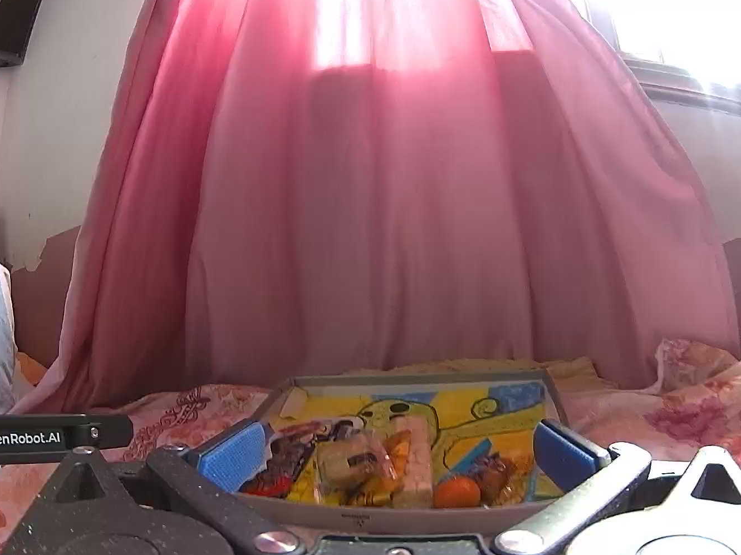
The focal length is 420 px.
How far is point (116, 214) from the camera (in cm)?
50.5
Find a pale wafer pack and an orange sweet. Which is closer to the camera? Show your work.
Pale wafer pack: pixel (415, 465), depth ~ 36.0 cm
Orange sweet: pixel (457, 491), depth ~ 31.8 cm
Comparison: 31.8 < 36.0
Closer to the camera: orange sweet
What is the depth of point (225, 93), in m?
0.516
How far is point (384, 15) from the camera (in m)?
0.523
